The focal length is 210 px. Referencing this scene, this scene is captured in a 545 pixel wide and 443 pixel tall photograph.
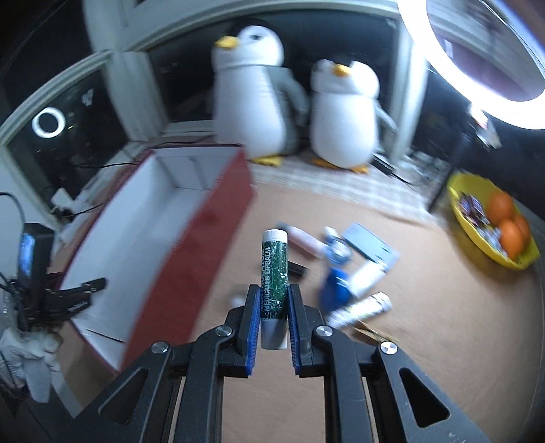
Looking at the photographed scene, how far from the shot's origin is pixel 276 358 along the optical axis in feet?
0.69

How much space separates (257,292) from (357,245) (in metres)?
0.21

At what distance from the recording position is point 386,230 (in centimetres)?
28.9

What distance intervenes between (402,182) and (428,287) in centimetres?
21.5

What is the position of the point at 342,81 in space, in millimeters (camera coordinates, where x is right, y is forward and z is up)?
(107, 246, 239)

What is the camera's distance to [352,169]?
369mm

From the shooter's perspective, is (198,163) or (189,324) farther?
(198,163)

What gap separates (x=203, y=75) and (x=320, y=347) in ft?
2.00

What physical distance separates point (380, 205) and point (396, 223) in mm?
42

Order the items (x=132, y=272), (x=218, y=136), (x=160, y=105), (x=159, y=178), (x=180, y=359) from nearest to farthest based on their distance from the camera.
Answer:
(x=180, y=359), (x=132, y=272), (x=159, y=178), (x=218, y=136), (x=160, y=105)

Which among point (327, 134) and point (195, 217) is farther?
point (327, 134)

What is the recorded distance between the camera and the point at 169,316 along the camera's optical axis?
0.588 ft

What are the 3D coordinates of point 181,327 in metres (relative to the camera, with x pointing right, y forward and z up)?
(-0.102, 0.201, -0.101)

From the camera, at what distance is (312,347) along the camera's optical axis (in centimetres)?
7.3

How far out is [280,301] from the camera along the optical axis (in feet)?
0.37

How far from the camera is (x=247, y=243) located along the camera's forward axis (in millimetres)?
300

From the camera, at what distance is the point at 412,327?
0.671 ft

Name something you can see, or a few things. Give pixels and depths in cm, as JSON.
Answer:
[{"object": "red box", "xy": [191, 259], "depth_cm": 20.6}, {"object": "tan table cover", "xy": [426, 324], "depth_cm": 20.2}, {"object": "lip balm tube", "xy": [274, 273], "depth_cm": 11.7}]
